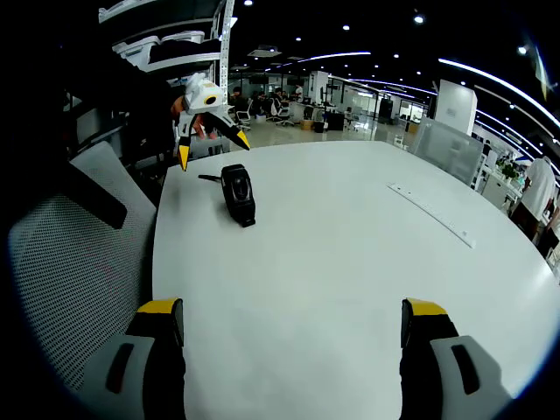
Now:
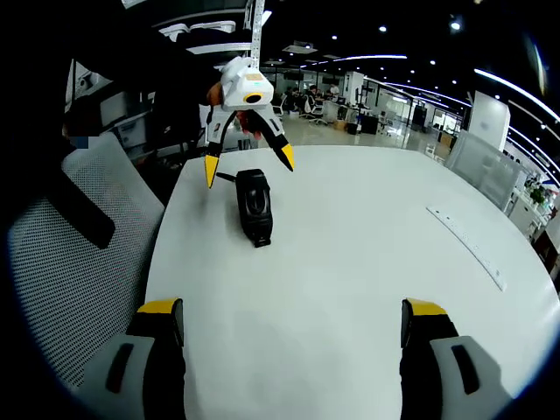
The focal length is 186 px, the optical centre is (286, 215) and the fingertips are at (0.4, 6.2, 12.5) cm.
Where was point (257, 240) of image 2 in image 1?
[244, 221]
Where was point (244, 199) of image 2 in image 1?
[231, 187]
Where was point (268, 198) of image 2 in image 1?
[249, 186]
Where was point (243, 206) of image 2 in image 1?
[230, 194]
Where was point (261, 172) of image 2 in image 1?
[241, 166]
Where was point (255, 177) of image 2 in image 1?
[237, 170]
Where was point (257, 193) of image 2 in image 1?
[241, 181]
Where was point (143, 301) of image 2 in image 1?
[145, 299]
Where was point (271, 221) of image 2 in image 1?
[254, 205]
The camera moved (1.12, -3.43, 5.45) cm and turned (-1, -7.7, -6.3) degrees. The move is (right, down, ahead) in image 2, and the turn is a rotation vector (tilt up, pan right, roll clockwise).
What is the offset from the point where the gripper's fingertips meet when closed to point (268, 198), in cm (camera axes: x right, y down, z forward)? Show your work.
Same point in image 1: (249, 186)
Lens distortion: small
With the camera's turn undone = (249, 186) rotated by (1, 7.7, 6.3) degrees = (278, 181)
Parallax in y = 181 − 198 = -17 px
Pixels from centre = 181 − 215 = -34 px
Depth = (focal length × move down − pixels from centre × move ahead) / parallax = (186 × (-3.43) − (-34) × 5.45) / (-17) = (-637.98 − (-185.3)) / (-17) = -452.68 / (-17) = 26.6 cm
Right of the camera = (x − centre x) × depth / focal length = (268 − 286) × 26.6 / 186 = -2.6 cm
Down from the camera = (y − centre y) × depth / focal length = (198 − 215) × 26.6 / 186 = -2.4 cm
Offset = (right, down, depth) − fingertips = (-2.6, -2.4, 26.6) − (0.4, 6.2, 12.5) = (-3.0, -8.6, 14.1) cm
Would closing now pinch that exact spot? no
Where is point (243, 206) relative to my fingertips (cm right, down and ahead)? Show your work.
Same point in image 1: (230, 194)
Lens distortion: too large to triangulate
Depth by eye ≈ 25.3 cm
Right of the camera = (x − centre x) × depth / focal length = (243 − 286) × 25.3 / 186 = -5.8 cm
Down from the camera = (y − centre y) × depth / focal length = (206 − 215) × 25.3 / 186 = -1.2 cm
Offset = (right, down, depth) − fingertips = (-5.8, -1.2, 25.3) − (0.4, 6.2, 12.5) = (-6.2, -7.4, 12.8) cm
Would closing now pinch that exact spot? no
